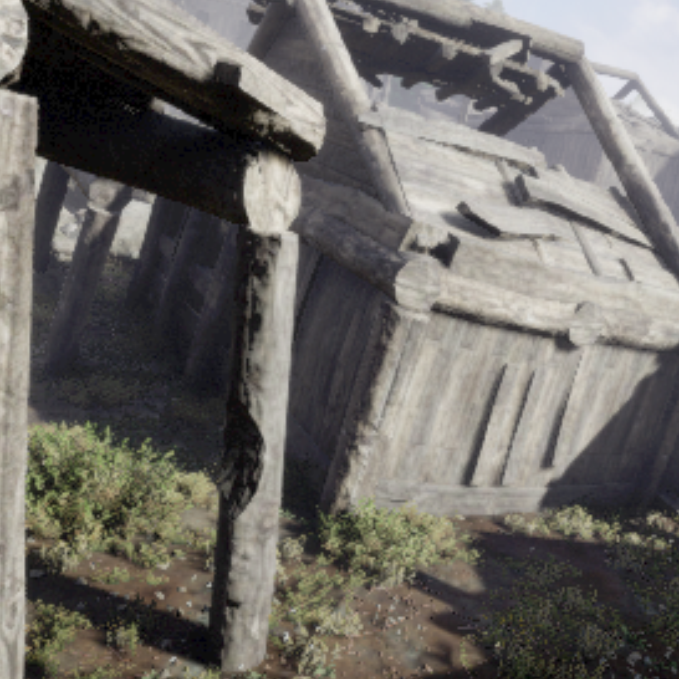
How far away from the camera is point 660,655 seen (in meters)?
7.27

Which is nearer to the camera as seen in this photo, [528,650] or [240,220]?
[240,220]

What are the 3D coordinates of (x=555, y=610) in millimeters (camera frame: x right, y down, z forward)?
(2200, 2744, 7612)

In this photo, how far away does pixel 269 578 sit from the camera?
245 inches

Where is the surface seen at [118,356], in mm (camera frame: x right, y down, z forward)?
(-3372, 328, 13506)

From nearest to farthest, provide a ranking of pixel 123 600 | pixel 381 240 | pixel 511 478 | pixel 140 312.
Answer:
pixel 123 600
pixel 381 240
pixel 511 478
pixel 140 312

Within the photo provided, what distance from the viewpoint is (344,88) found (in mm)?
10390

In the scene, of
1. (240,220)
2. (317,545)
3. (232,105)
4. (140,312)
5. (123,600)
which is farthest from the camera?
(140,312)

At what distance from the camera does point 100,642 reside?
21.2 feet

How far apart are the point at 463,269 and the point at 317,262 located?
2.16 meters

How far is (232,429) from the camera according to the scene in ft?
19.6

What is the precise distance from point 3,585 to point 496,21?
11.2 meters

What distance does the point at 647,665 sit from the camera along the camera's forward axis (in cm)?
707

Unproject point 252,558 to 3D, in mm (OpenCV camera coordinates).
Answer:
(-610, 1650, 6054)

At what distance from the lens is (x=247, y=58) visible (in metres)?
5.09

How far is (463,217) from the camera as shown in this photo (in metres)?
9.38

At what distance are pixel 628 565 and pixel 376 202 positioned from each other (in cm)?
526

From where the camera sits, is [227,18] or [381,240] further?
[227,18]

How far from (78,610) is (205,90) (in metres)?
4.33

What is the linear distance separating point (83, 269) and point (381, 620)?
23.1 feet

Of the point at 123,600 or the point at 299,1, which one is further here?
the point at 299,1

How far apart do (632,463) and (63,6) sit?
371 inches

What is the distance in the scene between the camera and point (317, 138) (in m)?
5.64
